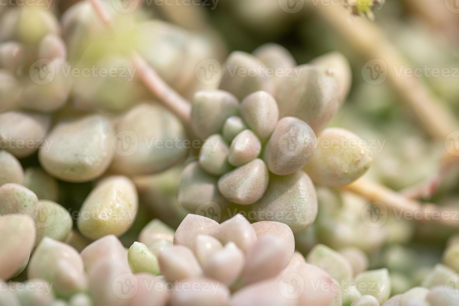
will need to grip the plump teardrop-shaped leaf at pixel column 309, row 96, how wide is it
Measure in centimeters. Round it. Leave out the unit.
1

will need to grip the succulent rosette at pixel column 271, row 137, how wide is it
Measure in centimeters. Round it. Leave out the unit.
3

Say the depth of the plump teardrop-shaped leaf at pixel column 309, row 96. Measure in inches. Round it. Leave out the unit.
4

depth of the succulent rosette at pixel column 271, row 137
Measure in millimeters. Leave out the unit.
99

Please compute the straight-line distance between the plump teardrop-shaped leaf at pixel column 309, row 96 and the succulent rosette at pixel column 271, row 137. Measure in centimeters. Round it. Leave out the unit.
1

